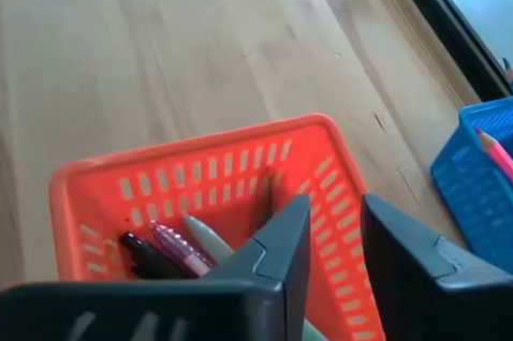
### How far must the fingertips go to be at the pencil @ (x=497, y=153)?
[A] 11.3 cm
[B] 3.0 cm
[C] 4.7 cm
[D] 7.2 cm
A

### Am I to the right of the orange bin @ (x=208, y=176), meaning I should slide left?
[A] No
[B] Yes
B

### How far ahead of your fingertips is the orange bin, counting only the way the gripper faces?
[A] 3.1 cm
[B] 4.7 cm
B

